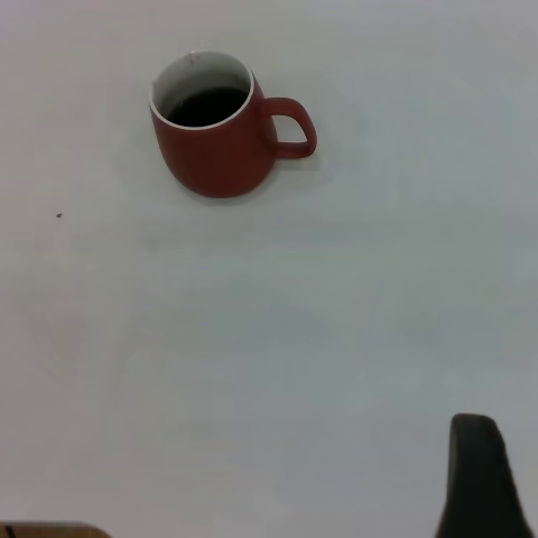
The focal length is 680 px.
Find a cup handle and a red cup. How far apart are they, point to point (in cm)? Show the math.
Cup handle: at (287, 107), depth: about 56.7 cm
Red cup: at (220, 159), depth: about 54.3 cm
Difference across the image: about 7.0 cm
Depth difference = 56.7 - 54.3 = 2.4 cm
Total distance = sqrt(difference across the image^2 + depth difference^2) = sqrt(7.0^2 + 2.4^2) = 7.4 cm
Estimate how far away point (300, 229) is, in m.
0.57
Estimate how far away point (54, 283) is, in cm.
54.7
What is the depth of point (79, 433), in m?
0.49
